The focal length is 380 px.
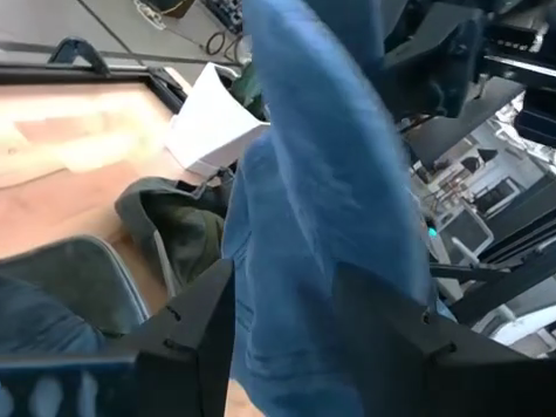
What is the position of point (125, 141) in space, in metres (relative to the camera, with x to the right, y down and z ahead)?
(-0.244, -0.108, 0.592)

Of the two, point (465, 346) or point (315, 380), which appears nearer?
point (465, 346)

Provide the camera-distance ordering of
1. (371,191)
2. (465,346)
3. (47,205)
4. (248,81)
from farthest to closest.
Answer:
(248,81), (47,205), (371,191), (465,346)

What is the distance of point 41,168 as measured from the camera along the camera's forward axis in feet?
1.39

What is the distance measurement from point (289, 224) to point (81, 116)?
0.54 m

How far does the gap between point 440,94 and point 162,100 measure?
2.257 ft

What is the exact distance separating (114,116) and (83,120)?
0.07 metres

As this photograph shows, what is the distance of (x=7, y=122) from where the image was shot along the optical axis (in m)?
0.43

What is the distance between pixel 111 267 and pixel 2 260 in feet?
0.30

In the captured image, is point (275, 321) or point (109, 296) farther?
point (109, 296)

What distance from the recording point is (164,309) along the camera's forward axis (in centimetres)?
7.2

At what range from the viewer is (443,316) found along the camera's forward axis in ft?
0.24

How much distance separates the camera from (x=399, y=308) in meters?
0.08

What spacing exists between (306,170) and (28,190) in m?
0.39

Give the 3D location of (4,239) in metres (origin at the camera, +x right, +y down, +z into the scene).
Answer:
(-0.251, 0.028, 0.329)

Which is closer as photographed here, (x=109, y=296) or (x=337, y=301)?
(x=337, y=301)

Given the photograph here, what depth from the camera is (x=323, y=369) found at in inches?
4.57

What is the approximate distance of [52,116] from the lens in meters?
0.50

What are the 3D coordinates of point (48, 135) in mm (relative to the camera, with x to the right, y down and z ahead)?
(-296, -94, 469)

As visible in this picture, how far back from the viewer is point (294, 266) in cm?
12.1

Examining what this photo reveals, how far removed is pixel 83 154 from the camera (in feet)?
1.62

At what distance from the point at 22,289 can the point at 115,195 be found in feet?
0.82

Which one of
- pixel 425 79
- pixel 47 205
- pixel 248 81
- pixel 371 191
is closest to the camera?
pixel 371 191
